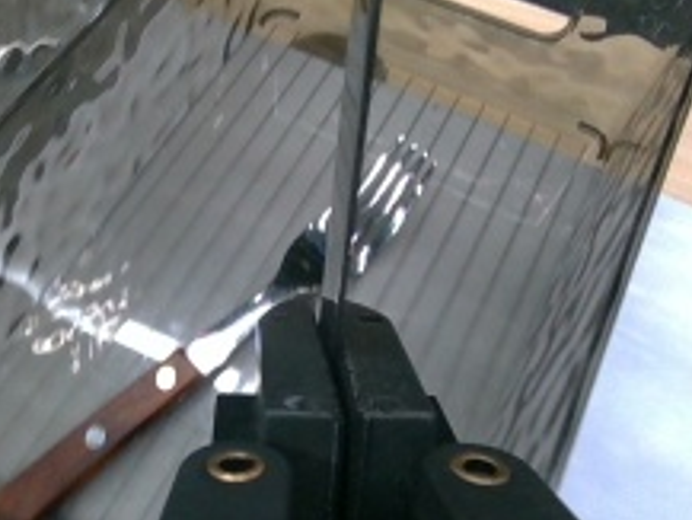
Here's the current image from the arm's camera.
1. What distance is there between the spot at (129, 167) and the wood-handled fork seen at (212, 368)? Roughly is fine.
3 inches
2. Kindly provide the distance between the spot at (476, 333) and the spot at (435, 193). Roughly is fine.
2 inches
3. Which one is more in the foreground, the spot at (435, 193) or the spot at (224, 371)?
The spot at (224, 371)
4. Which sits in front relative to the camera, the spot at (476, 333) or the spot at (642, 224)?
The spot at (642, 224)
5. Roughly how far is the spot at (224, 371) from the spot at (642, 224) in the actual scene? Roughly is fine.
5 inches
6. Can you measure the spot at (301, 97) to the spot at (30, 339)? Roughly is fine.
5 inches
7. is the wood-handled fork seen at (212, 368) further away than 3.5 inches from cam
Yes
